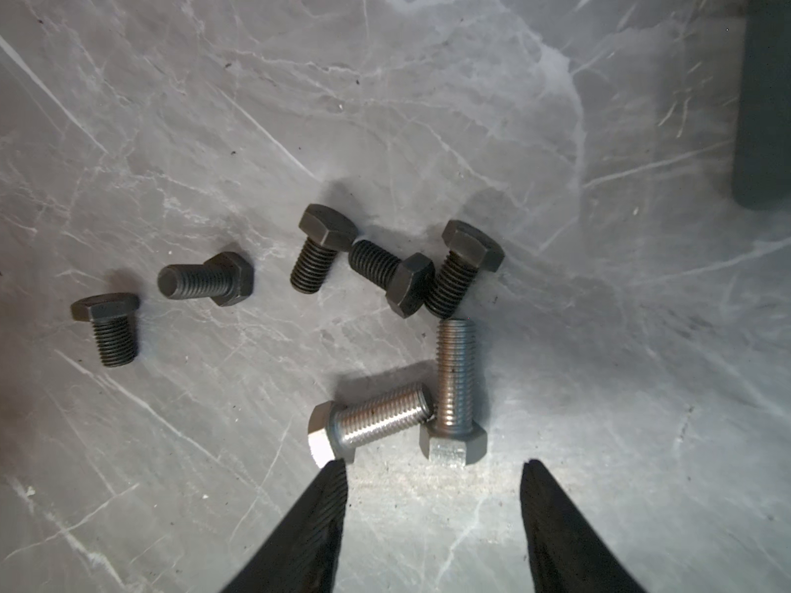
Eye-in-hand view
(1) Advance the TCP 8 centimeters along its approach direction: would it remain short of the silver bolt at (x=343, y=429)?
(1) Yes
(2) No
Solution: (2) No
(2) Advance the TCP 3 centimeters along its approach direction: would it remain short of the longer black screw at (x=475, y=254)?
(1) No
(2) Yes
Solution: (2) Yes
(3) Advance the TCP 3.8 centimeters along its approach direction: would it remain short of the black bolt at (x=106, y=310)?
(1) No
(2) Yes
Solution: (2) Yes
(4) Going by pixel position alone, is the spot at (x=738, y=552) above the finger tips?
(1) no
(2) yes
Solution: (1) no
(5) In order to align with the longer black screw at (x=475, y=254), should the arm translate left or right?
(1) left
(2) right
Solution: (2) right
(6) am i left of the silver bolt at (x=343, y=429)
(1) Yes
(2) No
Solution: (2) No
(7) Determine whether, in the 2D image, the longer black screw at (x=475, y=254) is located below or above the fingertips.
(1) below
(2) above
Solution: (2) above
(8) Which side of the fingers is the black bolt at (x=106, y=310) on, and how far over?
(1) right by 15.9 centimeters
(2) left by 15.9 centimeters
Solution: (2) left by 15.9 centimeters
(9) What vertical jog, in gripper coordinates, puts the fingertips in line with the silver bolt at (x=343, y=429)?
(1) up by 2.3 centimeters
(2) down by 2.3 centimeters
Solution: (2) down by 2.3 centimeters
